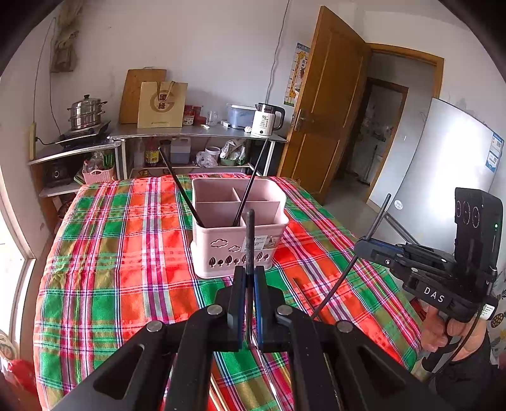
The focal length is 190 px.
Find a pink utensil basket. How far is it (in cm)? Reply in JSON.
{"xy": [236, 243], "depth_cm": 29.6}
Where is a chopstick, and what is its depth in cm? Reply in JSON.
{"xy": [250, 234], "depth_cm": 12.8}
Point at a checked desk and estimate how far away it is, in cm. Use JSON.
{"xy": [126, 253], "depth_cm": 31.3}
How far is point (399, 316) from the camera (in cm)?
30.0
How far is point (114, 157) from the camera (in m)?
0.932
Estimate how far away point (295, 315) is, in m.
0.076
